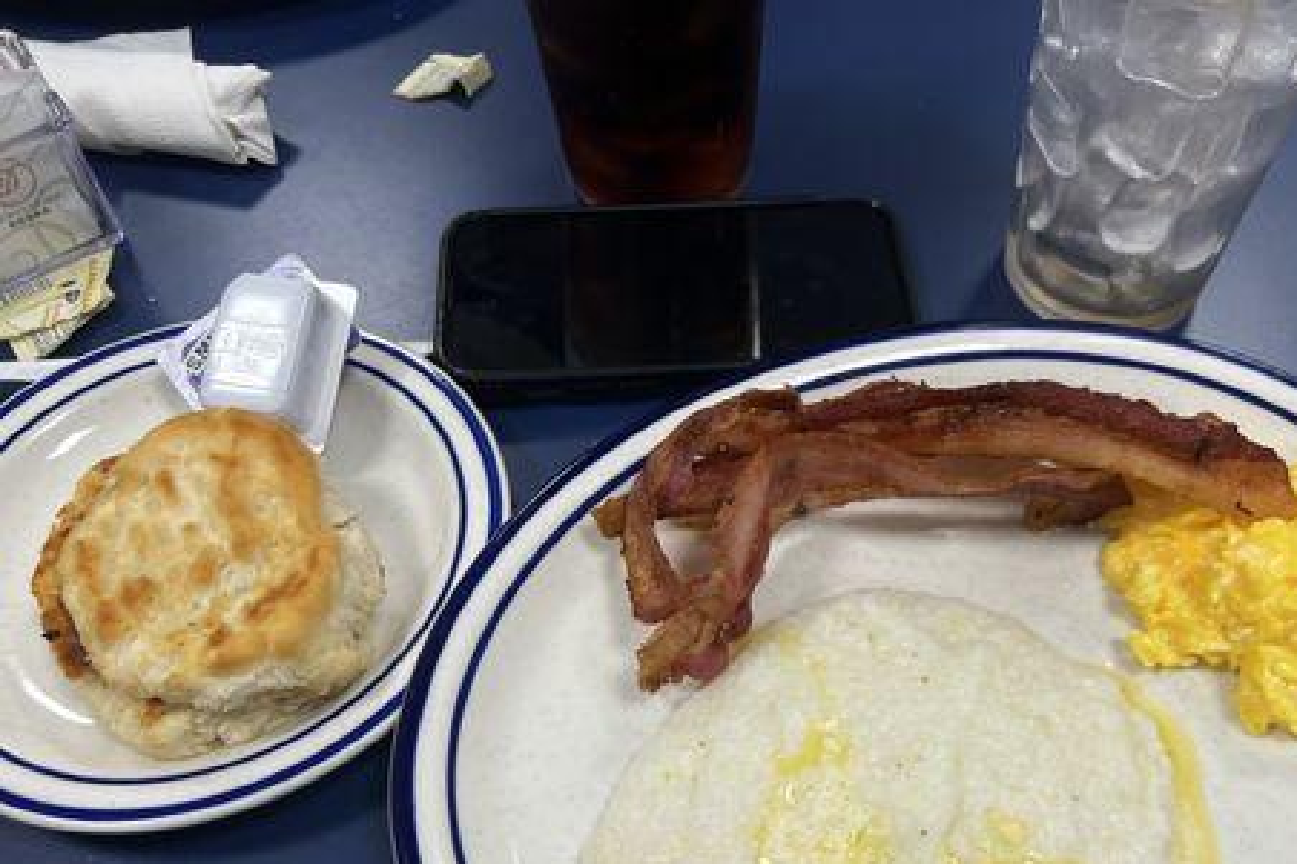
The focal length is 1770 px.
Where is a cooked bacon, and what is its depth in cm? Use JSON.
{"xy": [899, 460], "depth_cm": 47.0}
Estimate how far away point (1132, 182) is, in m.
0.501
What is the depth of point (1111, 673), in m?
0.460
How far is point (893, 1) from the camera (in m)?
0.664
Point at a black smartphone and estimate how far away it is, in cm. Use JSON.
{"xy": [661, 294], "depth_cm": 54.9}
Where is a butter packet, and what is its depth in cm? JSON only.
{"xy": [268, 348], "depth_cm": 50.6}
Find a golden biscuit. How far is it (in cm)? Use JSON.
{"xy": [208, 584], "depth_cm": 45.3}
